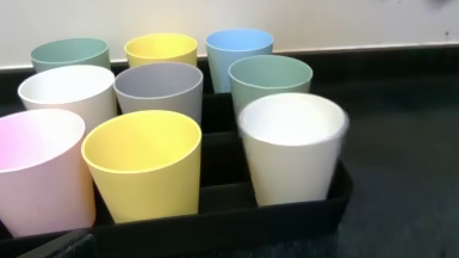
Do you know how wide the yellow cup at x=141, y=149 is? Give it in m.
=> Approximately 0.067 m.
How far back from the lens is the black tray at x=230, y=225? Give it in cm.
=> Approximately 27.3 cm.
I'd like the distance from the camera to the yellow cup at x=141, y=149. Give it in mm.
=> Approximately 293 mm.
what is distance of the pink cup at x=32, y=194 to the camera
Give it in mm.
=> Approximately 238 mm.
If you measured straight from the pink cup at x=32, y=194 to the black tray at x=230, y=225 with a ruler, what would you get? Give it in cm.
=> Approximately 12.8 cm.
